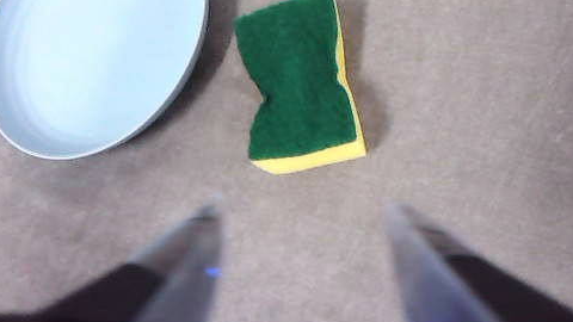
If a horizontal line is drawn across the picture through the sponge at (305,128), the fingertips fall below it.
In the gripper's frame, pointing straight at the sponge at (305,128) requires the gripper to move down.
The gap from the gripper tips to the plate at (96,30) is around 34.7 centimeters.
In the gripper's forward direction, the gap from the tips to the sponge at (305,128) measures 17.0 centimeters.
